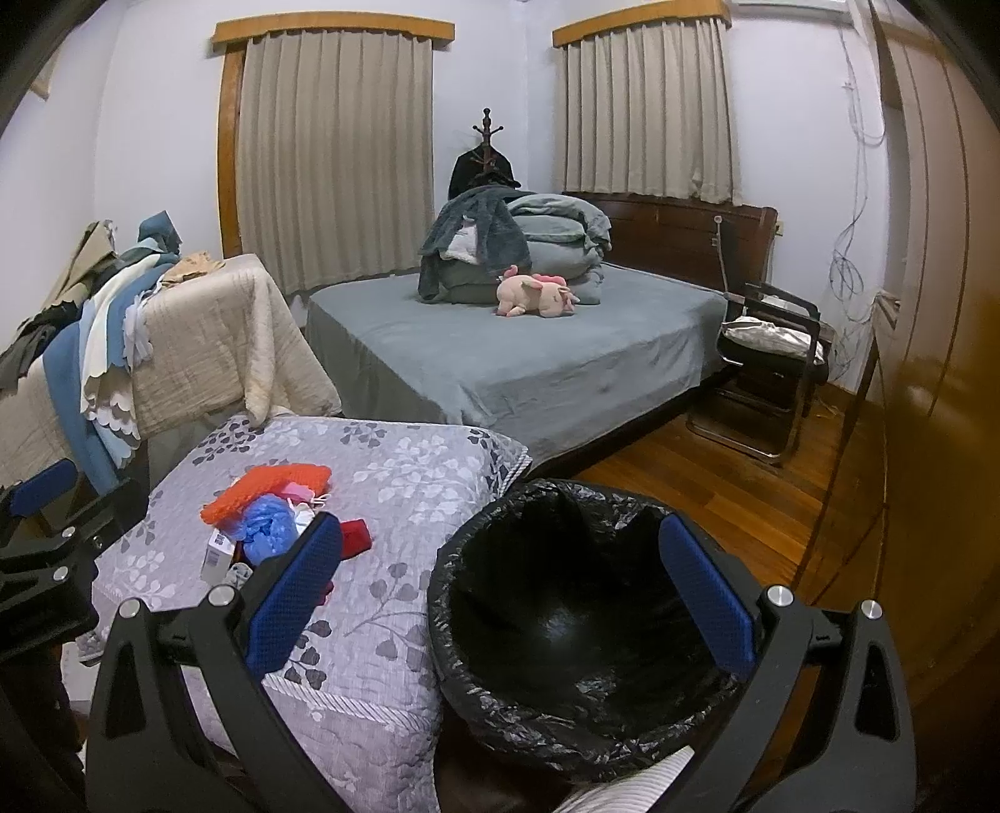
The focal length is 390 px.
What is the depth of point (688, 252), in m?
2.086
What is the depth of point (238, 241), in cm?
191.2
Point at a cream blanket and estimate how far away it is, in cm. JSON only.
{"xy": [227, 339], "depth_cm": 63.0}
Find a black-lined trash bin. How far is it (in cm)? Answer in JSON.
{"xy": [570, 656], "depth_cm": 40.9}
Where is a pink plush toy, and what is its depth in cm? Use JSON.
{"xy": [519, 294], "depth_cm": 137.6}
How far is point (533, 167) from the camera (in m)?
2.875
